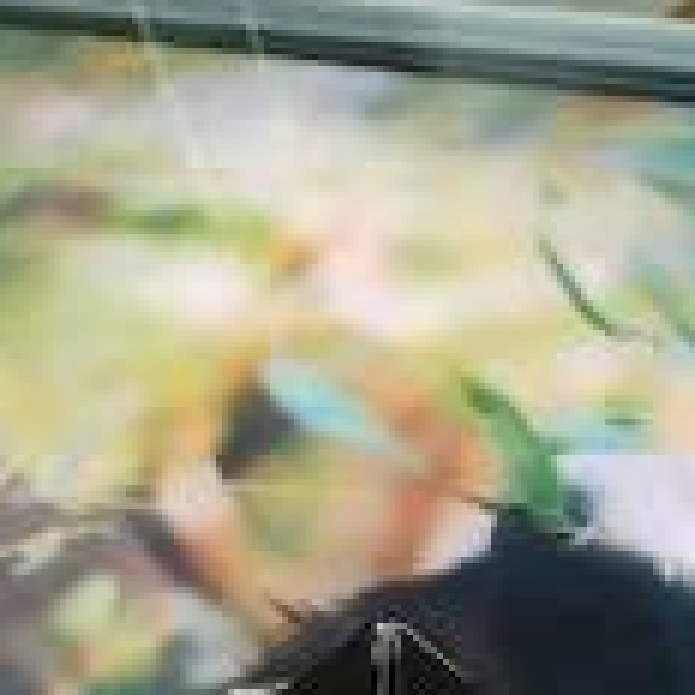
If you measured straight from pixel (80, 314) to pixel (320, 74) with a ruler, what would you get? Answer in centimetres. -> 28.3 cm
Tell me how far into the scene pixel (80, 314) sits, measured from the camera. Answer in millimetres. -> Around 885 mm.
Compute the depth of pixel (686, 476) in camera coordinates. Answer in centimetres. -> Roughly 67.7 cm.
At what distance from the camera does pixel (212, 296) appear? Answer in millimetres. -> About 869 mm from the camera.
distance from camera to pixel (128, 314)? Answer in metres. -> Its depth is about 0.875 m.
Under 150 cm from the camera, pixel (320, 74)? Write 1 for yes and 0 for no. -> 1
